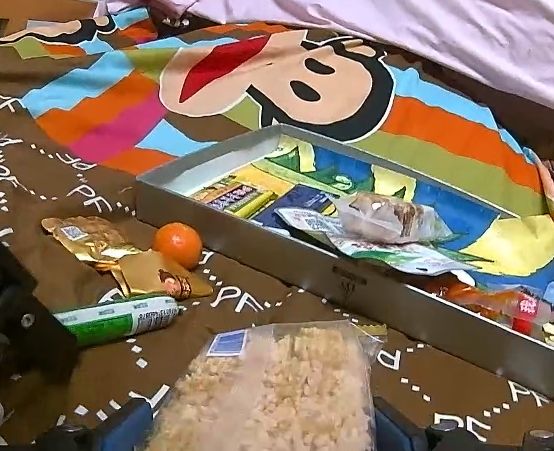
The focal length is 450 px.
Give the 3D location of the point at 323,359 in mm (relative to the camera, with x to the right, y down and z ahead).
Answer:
(15, 44, 144)

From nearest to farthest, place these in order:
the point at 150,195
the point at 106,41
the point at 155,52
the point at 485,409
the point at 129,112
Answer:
the point at 485,409, the point at 150,195, the point at 129,112, the point at 155,52, the point at 106,41

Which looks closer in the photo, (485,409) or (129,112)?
(485,409)

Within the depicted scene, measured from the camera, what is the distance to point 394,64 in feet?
2.277

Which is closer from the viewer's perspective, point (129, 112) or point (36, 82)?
point (36, 82)

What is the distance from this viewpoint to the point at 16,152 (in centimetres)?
30.9

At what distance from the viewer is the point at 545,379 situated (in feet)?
0.785

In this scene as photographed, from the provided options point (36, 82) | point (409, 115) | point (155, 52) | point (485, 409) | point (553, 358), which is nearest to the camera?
point (485, 409)

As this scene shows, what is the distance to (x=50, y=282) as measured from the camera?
0.211 meters

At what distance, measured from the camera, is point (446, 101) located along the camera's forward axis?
0.647m

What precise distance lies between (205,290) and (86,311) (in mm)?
92

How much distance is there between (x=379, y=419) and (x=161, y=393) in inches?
3.80

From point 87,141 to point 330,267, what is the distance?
0.269 meters

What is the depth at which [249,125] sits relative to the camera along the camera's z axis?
558 mm

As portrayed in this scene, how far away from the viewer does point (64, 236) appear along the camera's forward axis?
25.7 centimetres

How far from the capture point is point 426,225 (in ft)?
1.185

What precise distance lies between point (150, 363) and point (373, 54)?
0.661 m

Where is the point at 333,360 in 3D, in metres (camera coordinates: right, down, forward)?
(0.019, 0.044, 0.144)

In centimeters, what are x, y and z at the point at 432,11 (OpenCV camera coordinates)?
(27.2, -38.4, 70.5)

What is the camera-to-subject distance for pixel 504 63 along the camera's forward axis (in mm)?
649

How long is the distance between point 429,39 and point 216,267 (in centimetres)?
60.6

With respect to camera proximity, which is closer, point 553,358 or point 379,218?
point 553,358

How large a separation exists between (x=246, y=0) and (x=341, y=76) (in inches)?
13.82
